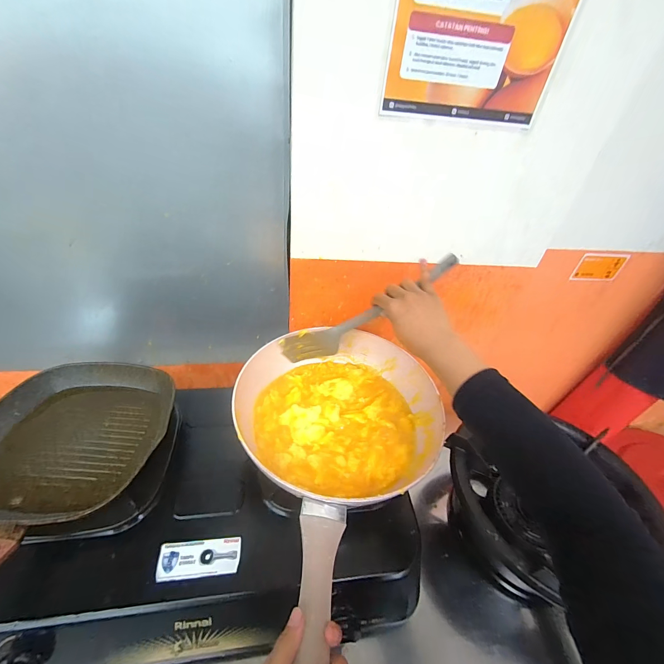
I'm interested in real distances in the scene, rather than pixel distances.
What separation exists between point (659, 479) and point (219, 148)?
1.67 metres

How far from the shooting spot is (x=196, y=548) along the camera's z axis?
409mm

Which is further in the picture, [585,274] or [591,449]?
[585,274]

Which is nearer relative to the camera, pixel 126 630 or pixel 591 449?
pixel 126 630

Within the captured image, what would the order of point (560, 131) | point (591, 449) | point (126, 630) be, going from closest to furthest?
point (126, 630)
point (560, 131)
point (591, 449)

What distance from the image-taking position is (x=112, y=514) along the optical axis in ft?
1.34

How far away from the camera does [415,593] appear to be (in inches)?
17.48

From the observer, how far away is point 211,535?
0.42 meters

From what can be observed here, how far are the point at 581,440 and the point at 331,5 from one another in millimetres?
730

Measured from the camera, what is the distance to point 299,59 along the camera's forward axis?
1.200ft

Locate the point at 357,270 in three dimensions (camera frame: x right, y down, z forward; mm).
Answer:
(43, -104, 542)

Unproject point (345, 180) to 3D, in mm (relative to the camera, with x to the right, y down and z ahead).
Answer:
(19, -215, 452)

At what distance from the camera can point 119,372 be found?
21.55 inches

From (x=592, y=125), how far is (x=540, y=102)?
0.10 metres

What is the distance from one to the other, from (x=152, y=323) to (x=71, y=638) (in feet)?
1.69

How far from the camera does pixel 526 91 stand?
1.336 feet

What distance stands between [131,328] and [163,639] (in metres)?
0.57

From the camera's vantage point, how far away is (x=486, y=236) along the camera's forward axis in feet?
1.76

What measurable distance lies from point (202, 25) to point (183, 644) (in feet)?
2.47

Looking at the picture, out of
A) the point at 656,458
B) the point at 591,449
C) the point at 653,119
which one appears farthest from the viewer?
the point at 656,458

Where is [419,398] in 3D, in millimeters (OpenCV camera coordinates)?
(145, 110, 529)

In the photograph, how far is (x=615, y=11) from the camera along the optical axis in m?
0.37

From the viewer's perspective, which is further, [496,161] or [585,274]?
[585,274]
